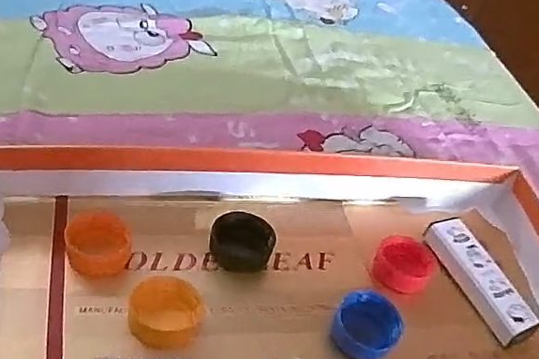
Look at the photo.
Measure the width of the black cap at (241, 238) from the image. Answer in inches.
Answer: Approximately 1.3 inches.
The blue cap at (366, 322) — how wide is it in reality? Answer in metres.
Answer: Approximately 0.030 metres.
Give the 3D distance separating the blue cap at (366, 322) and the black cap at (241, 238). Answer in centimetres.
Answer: Approximately 7.0 centimetres.
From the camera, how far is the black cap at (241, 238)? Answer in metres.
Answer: Approximately 0.269 metres.
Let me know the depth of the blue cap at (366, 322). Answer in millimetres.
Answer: Approximately 241 millimetres.
